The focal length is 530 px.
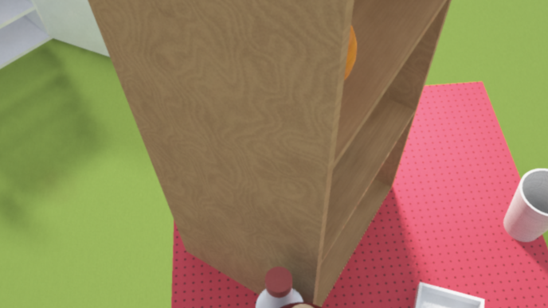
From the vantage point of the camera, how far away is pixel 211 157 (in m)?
0.530

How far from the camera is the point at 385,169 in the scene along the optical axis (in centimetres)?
86.3

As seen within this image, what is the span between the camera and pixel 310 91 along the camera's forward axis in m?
0.363

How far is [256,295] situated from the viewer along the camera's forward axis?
0.799 metres

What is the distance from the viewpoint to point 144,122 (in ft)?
1.833

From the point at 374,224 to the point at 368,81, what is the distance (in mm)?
427

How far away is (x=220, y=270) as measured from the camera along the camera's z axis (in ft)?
2.680

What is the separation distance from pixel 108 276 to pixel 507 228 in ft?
3.557

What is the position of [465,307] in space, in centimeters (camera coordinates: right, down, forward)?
(28.6, 23.0, 77.7)

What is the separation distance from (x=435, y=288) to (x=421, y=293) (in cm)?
2.5

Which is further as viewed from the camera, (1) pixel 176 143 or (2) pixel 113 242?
(2) pixel 113 242

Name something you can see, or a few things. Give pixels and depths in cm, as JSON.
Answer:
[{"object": "cup", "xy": [543, 197], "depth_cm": 82.6}]

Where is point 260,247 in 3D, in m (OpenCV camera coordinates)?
(-0.016, 0.114, 0.642)

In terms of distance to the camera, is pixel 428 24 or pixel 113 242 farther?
pixel 113 242

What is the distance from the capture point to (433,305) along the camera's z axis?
78.0cm

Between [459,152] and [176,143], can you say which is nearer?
[176,143]

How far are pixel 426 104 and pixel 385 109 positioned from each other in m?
0.313

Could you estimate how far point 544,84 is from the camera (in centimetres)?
185.4
